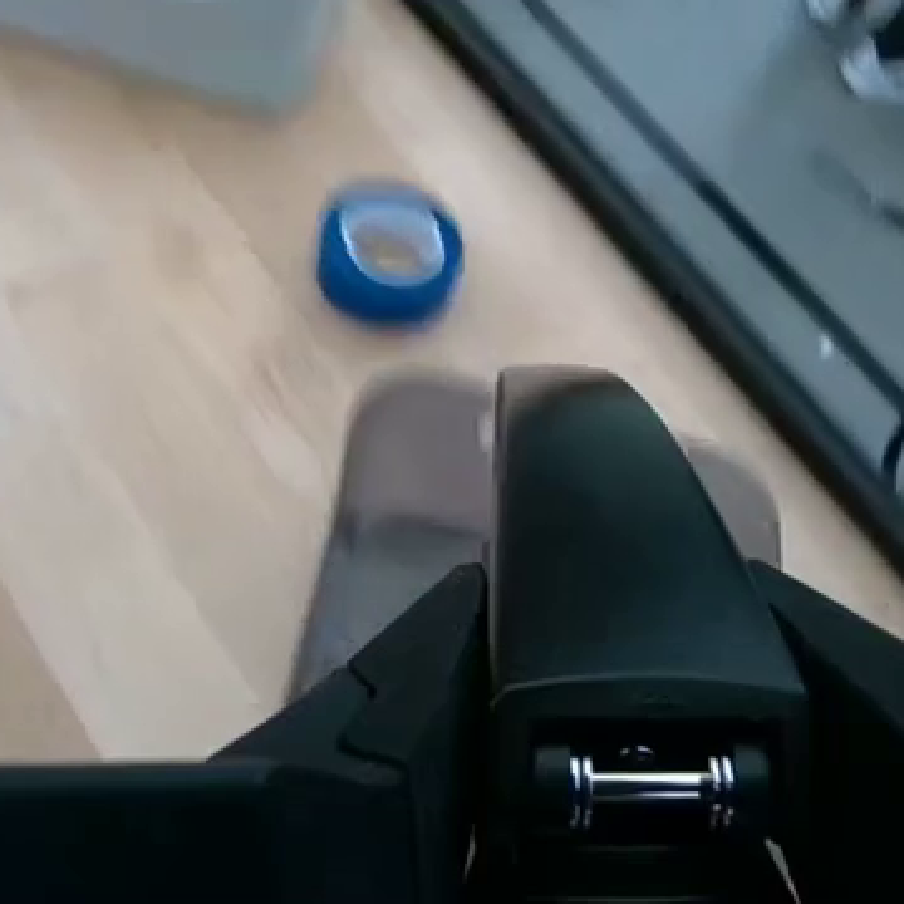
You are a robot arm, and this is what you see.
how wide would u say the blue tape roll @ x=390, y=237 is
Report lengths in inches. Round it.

Best guess: 2 inches.

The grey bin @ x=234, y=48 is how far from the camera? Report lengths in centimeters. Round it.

Estimated at 35 centimeters.

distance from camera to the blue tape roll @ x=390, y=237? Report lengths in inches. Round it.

That's 14 inches.

